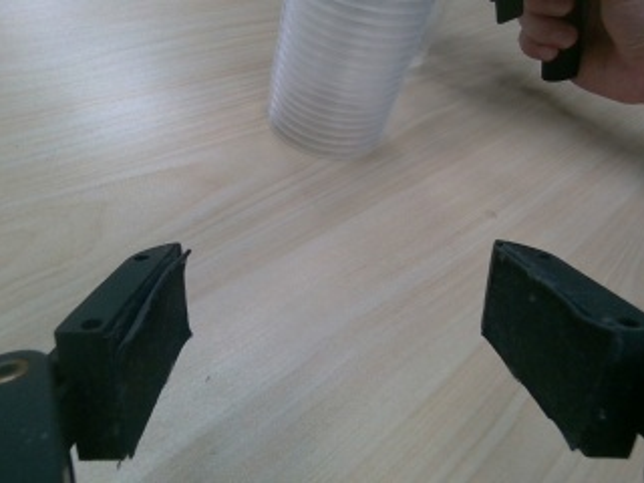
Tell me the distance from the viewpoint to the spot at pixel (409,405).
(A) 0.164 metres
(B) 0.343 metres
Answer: (A)
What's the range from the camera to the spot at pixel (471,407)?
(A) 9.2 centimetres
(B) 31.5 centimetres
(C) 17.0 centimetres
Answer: (C)
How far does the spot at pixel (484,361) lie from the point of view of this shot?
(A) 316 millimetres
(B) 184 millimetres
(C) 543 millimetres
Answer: (B)
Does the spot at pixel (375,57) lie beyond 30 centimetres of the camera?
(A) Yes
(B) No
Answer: (B)
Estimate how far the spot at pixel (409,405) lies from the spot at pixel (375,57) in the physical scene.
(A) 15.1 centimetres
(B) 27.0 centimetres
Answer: (A)
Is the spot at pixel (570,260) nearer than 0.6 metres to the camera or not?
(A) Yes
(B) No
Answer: (A)
